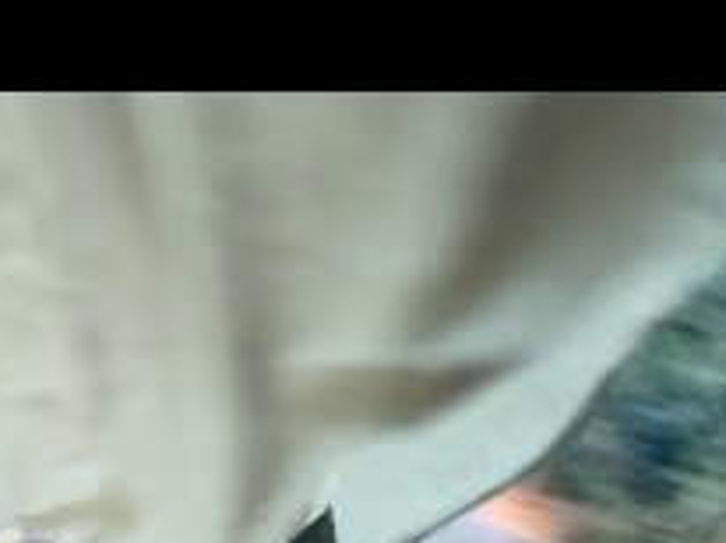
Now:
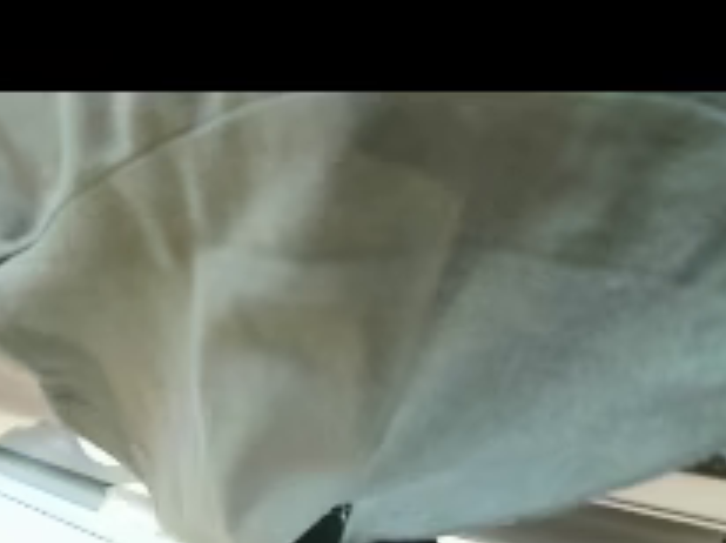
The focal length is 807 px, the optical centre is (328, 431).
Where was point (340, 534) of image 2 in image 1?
on the gripper
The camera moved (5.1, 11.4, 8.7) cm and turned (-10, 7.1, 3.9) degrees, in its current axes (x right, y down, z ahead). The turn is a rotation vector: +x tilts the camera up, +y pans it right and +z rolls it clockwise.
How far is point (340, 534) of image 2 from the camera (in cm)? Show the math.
Same point in image 1: it moves with the camera, so can't triangulate
Estimated depth ≈ 14.8 cm
